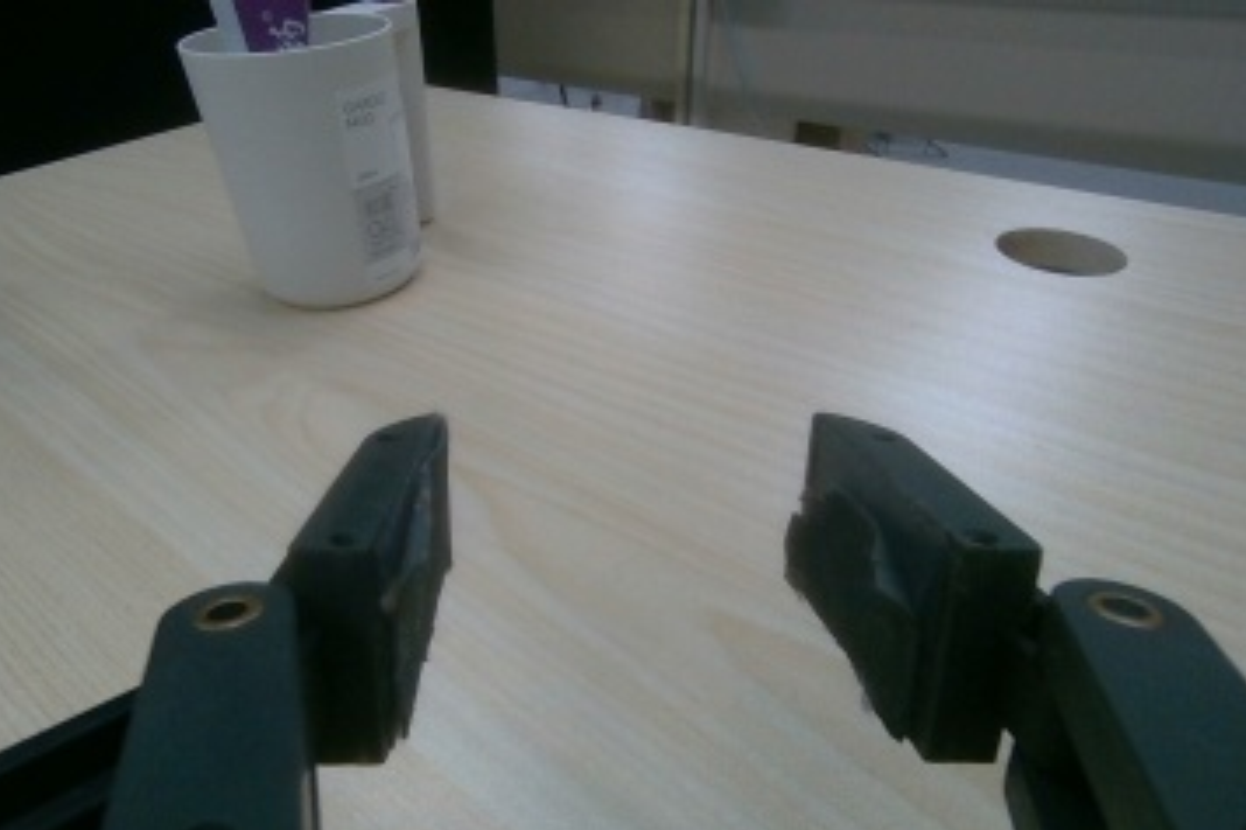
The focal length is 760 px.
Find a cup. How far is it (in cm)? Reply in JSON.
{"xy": [299, 106], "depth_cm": 25.6}
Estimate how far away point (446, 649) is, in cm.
17.3
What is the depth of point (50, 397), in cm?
26.6
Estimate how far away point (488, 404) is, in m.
0.25
